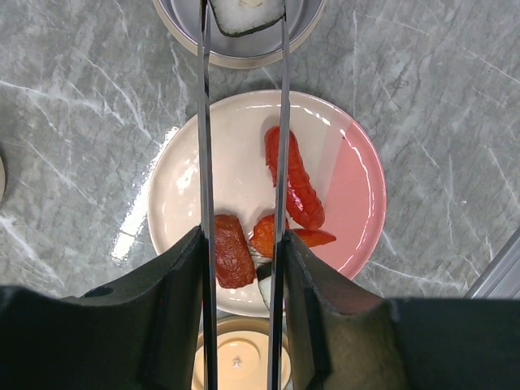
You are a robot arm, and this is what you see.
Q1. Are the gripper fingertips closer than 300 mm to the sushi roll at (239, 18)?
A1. yes

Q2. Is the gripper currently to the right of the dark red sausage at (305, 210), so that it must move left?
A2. no

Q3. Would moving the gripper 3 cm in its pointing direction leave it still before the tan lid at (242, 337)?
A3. no

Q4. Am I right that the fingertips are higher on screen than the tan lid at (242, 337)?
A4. yes

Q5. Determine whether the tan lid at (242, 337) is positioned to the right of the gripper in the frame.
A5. no

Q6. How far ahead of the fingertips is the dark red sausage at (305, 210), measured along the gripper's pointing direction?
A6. 77 mm

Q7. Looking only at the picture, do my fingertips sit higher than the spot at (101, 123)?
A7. no

